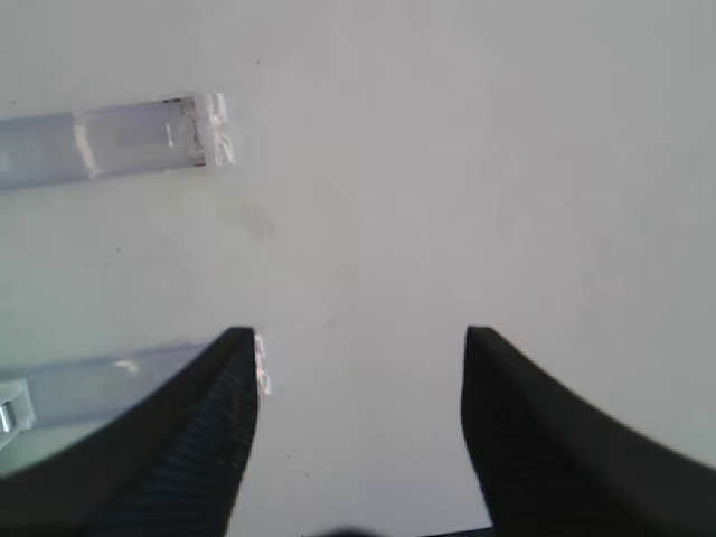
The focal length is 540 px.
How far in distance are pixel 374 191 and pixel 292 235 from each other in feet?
0.160

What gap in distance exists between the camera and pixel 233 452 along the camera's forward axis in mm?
103

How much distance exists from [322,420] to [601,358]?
0.160 m

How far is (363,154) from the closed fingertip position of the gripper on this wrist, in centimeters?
17.7

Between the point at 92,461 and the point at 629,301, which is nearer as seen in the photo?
the point at 92,461

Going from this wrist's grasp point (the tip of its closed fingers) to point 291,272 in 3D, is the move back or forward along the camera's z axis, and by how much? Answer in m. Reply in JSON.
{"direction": "forward", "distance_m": 0.168}

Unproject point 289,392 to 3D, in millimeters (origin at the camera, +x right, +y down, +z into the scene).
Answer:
(-40, 77, 300)

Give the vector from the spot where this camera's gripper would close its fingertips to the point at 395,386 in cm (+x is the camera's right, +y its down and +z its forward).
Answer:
(1.9, 5.0, 18.1)

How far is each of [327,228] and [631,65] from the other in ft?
0.583

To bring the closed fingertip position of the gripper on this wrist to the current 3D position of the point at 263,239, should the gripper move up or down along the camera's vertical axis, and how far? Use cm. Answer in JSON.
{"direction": "up", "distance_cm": 3.1}

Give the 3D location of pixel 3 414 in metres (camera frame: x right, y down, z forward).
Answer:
(-0.173, 0.079, 0.266)

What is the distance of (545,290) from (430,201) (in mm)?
81

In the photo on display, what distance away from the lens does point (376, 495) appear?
0.313 meters

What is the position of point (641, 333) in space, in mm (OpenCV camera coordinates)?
(157, 46, 308)

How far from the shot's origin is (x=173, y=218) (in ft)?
0.924

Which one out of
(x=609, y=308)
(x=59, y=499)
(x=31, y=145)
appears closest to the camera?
(x=59, y=499)

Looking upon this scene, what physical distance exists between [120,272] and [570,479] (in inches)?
10.40

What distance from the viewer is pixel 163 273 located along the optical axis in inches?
11.25

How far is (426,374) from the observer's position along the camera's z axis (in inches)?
11.97

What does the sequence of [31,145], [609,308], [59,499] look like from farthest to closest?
1. [609,308]
2. [31,145]
3. [59,499]

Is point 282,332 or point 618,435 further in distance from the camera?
point 282,332

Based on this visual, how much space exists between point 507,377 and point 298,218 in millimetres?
204

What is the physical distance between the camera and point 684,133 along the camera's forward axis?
0.291 metres

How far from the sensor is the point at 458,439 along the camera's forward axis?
31.1 centimetres

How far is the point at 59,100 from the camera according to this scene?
269 millimetres

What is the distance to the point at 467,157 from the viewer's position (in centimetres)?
28.6

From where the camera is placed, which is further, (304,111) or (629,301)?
(629,301)
